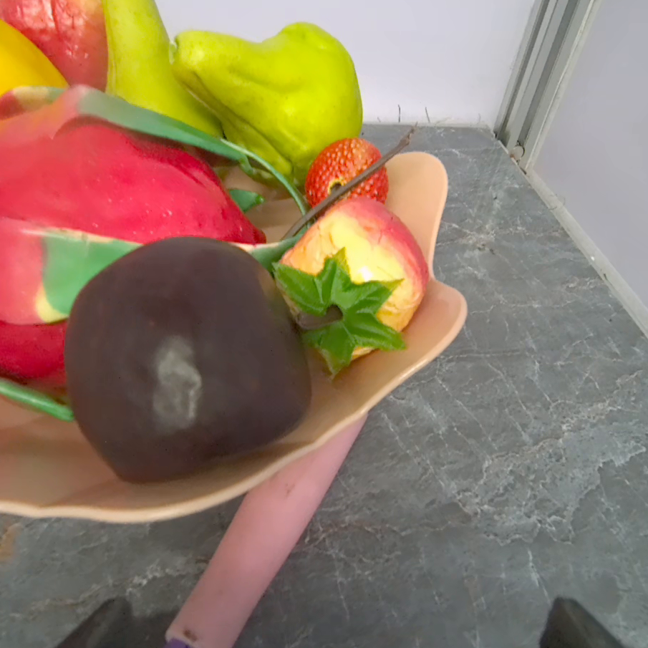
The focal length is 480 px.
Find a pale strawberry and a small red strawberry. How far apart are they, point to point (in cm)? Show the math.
Pale strawberry: pixel (357, 268), depth ≈ 14.8 cm
Small red strawberry: pixel (346, 169), depth ≈ 20.4 cm
Difference in the image plane ≈ 4.8 cm
Depth difference = 20.4 − 14.8 = 5.6 cm
Distance = √(difference in the image plane² + depth difference²) = √(4.8² + 5.6²) = 7.4 cm
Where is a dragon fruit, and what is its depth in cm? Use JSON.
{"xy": [1, 252], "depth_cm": 13.1}
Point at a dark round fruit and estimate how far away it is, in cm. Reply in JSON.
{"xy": [187, 355], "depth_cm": 10.5}
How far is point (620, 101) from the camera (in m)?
0.336
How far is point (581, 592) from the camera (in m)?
0.177
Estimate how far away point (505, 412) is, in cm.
22.6
